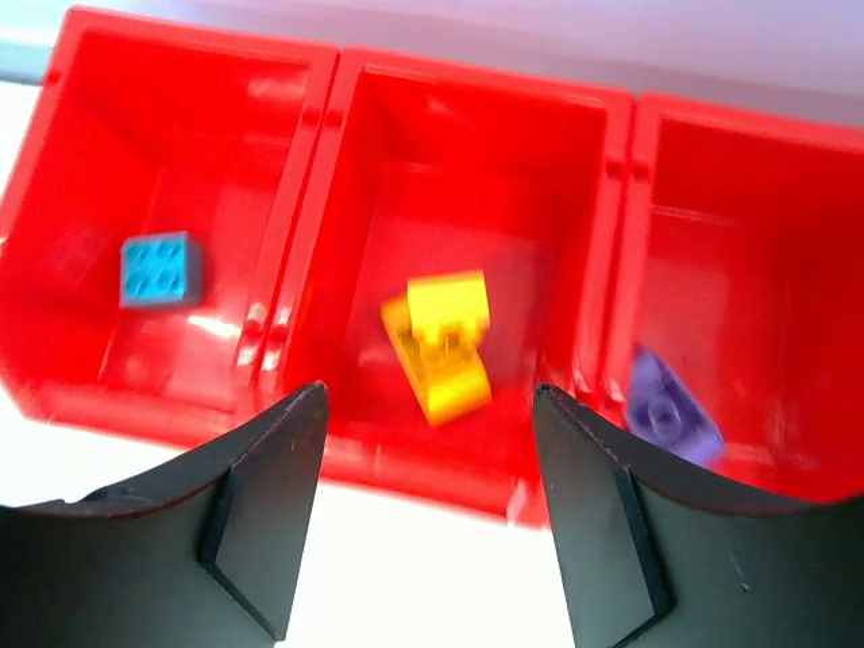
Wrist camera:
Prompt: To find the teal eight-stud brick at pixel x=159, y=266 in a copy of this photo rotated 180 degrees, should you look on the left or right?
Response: right

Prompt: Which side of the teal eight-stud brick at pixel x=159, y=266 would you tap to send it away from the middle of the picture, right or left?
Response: right

